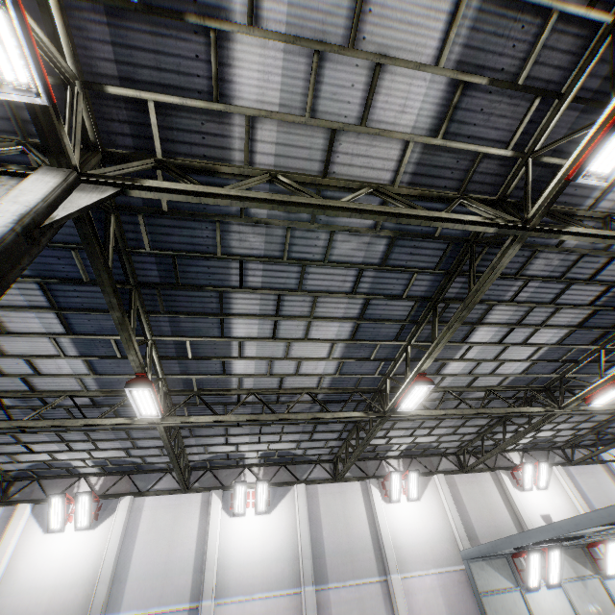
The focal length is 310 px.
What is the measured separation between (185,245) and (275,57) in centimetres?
373

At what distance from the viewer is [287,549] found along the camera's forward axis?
13906 mm

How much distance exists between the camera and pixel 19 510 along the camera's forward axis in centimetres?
1313

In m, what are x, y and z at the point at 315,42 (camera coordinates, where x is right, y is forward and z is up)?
(0.11, 4.32, 3.72)

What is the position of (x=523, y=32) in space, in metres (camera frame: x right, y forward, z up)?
(3.19, 4.55, 4.07)

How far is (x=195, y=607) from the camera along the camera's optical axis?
12.1 meters

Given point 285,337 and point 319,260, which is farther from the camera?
point 285,337

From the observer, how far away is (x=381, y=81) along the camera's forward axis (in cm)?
479

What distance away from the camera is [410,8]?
423 cm

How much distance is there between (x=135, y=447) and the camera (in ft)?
43.0

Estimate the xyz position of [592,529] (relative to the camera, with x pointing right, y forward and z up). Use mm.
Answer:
(8954, 9664, -6991)

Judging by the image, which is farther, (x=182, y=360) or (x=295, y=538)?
(x=295, y=538)

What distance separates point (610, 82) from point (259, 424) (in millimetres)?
13368

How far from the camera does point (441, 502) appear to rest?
16375 millimetres

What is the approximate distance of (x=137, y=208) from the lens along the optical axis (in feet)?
18.8

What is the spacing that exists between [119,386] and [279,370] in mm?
5136

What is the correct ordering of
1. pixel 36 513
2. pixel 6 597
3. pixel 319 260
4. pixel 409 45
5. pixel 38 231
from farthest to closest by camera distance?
pixel 36 513
pixel 6 597
pixel 319 260
pixel 409 45
pixel 38 231

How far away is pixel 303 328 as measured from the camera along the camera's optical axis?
347 inches

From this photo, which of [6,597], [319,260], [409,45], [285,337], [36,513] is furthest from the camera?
[36,513]

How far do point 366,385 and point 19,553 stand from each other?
1550 cm

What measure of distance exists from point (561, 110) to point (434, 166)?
2.10 metres

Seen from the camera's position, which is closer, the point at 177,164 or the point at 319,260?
the point at 177,164

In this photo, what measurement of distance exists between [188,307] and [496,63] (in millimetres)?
7663
